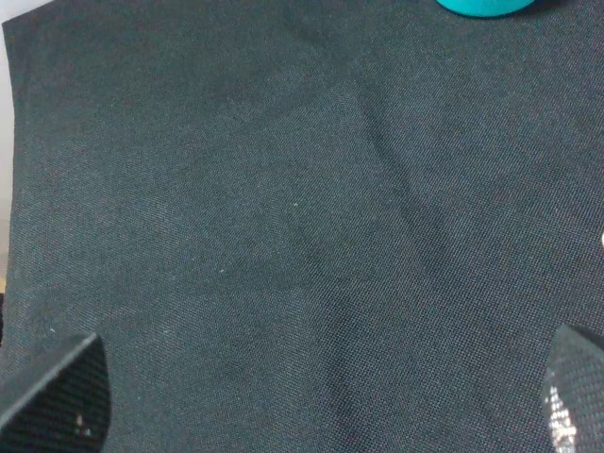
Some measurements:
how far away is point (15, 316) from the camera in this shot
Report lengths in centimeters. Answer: 43.0 centimeters
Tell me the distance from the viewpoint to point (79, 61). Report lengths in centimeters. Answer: 56.6 centimeters
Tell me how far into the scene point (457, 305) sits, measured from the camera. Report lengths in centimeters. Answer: 37.5 centimeters
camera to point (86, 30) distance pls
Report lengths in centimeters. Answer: 58.9 centimeters
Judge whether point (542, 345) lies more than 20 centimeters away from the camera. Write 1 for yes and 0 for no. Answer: 1
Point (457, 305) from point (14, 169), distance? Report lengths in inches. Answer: 15.4 inches
